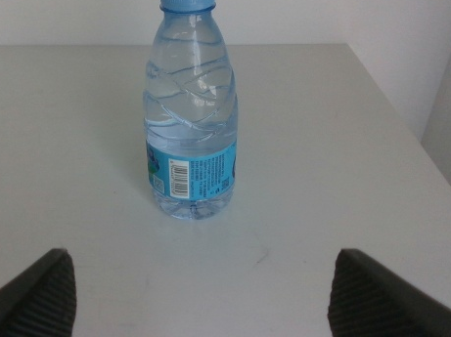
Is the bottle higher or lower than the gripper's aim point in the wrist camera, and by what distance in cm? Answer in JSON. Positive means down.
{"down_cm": -1.6}
